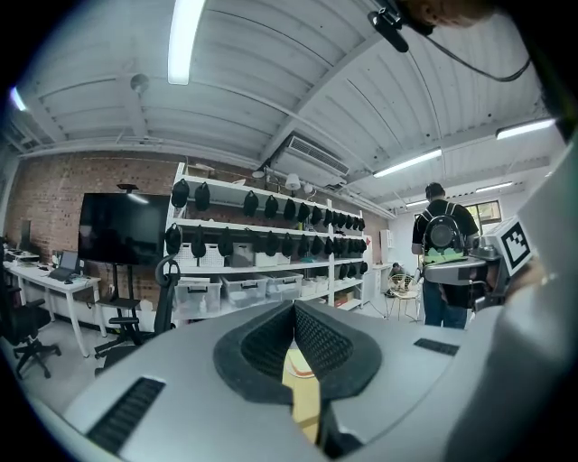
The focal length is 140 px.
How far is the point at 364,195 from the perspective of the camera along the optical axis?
157.61 inches

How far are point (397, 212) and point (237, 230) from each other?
6026 millimetres

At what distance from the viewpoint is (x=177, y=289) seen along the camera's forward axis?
2.935 feet

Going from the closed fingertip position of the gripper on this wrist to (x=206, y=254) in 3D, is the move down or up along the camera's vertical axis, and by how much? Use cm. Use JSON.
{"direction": "down", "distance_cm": 14.6}

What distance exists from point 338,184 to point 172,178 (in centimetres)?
307.3

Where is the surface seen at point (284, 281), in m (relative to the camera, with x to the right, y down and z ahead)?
(-0.076, 0.565, 1.500)

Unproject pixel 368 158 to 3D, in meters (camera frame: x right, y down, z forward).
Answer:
(1.486, -1.429, 2.248)

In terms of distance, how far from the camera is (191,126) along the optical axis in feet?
4.788

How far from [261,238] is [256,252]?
14.6 centimetres

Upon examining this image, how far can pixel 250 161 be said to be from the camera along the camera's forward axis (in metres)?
2.043

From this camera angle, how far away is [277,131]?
1722mm

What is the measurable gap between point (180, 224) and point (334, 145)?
244.2 centimetres

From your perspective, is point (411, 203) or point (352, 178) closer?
point (352, 178)

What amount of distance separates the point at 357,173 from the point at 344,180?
0.328 m

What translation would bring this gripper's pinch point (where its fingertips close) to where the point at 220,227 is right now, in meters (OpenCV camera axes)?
(-0.672, -0.096, 1.108)

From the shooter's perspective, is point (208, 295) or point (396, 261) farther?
point (396, 261)

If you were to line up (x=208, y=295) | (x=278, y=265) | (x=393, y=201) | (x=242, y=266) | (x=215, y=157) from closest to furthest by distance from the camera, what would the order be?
(x=208, y=295)
(x=242, y=266)
(x=278, y=265)
(x=215, y=157)
(x=393, y=201)

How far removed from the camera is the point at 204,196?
3.652 feet

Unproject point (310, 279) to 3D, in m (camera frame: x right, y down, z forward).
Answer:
(0.303, 0.735, 2.063)

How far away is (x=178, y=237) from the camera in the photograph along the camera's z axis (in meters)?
0.967

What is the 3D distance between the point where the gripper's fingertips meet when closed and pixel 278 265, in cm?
144.9

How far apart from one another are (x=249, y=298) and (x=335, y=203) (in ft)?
9.413

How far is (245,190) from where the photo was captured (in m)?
1.407

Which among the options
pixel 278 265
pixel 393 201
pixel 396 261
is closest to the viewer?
pixel 278 265

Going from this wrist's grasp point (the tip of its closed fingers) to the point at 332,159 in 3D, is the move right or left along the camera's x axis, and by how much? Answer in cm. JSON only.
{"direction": "right", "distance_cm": 68.9}

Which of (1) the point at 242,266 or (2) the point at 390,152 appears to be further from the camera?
(2) the point at 390,152

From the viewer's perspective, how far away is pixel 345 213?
2.331m
